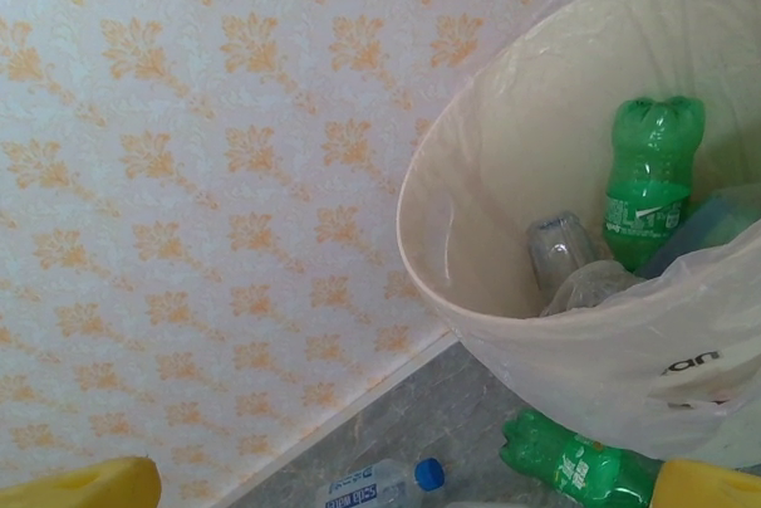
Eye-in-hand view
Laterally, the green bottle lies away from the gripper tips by 180 mm right.
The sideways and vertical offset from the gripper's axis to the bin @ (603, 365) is 94 mm right and 59 mm down.
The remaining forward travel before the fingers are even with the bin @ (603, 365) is 128 mm.
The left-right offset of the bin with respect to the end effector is 94 mm right.
